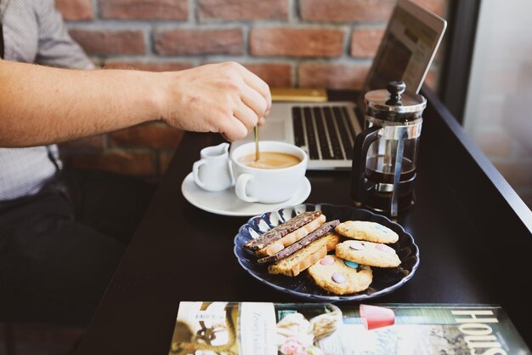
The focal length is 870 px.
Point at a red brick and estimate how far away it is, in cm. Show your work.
Location: (297, 42)
Edge pixels: (251, 41), (342, 42)
Apparent size = sqrt((342 - 251)**2 + (42 - 41)**2) = 91 px
Real size ~ 18.0 cm
Distance from the camera = focal length * real size / apparent size = 870 * 18.0 / 91 = 172.1 cm
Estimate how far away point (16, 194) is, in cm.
144.5
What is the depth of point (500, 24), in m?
1.680
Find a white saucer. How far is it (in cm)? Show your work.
Location: (232, 202)
Edge pixels: (183, 195), (302, 202)
Apparent size = sqrt((302 - 183)**2 + (202 - 195)**2) = 119 px
Real size ~ 16.4 cm
Distance from the camera = focal length * real size / apparent size = 870 * 16.4 / 119 = 119.9 cm
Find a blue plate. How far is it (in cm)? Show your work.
Location: (303, 280)
Edge pixels: (235, 246), (417, 263)
Apparent size = sqrt((417 - 235)**2 + (263 - 246)**2) = 183 px
Real size ~ 21.5 cm
Distance from the camera = focal length * real size / apparent size = 870 * 21.5 / 183 = 102.2 cm
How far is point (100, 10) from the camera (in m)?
1.692
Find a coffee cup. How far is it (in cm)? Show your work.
Location: (268, 171)
Edge pixels: (234, 176), (306, 165)
Apparent size = sqrt((306 - 234)**2 + (176 - 165)**2) = 73 px
Real size ~ 9.9 cm
Distance from the camera = focal length * real size / apparent size = 870 * 9.9 / 73 = 118.0 cm
